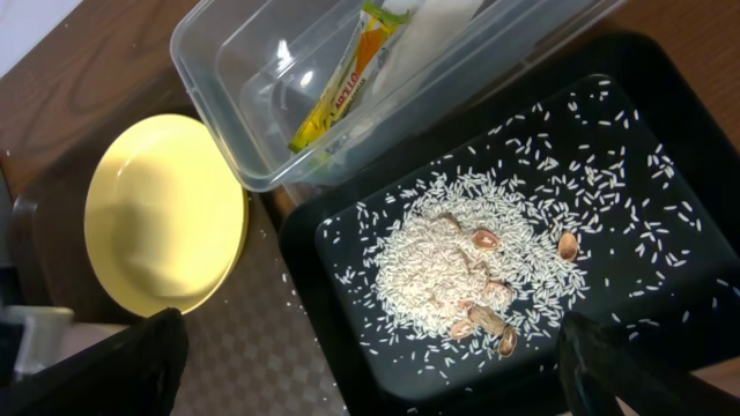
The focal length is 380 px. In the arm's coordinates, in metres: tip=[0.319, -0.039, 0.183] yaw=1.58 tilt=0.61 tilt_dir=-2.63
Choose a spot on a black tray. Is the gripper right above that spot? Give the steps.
Black tray: pixel (705, 157)
Spot straight below the gripper: (449, 278)
Offset right in the picture ≈ 0.154 m
Offset up in the picture ≈ 0.078 m
Picture right, in the arm's axes = (cos(yaw), sin(yaw)) = (cos(1.58), sin(1.58)) = (-0.009, 1.000)
Picture up, in the arm's axes = (-sin(yaw), cos(yaw)) = (-1.000, -0.009)
Move = offset right × picture right + offset up × picture up = 0.154 × (-0.009, 1.000) + 0.078 × (-1.000, -0.009) = (-0.079, 0.153) m
Target = tip + move = (0.319, -0.039) + (-0.079, 0.153) = (0.240, 0.114) m
Length of the move = √((-0.079)² + 0.153²) = 0.172 m
Lined up (within 0.02 m)? 0.172 ≥ 0.02, so no
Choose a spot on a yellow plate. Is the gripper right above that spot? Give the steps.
Yellow plate: pixel (165, 207)
Spot straight below the gripper: (449, 278)
Offset right in the picture ≈ -0.264 m
Offset up in the picture ≈ 0.056 m
Picture right, in the arm's axes = (cos(yaw), sin(yaw)) = (cos(1.58), sin(1.58)) = (-0.009, 1.000)
Picture up, in the arm's axes = (-sin(yaw), cos(yaw)) = (-1.000, -0.009)
Move = offset right × picture right + offset up × picture up = -0.264 × (-0.009, 1.000) + 0.056 × (-1.000, -0.009) = (-0.054, -0.265) m
Target = tip + move = (0.319, -0.039) + (-0.054, -0.265) = (0.265, -0.304) m
Length of the move = √((-0.054)² + (-0.265)²) = 0.270 m
Lined up (within 0.02 m)? 0.270 ≥ 0.02, so no
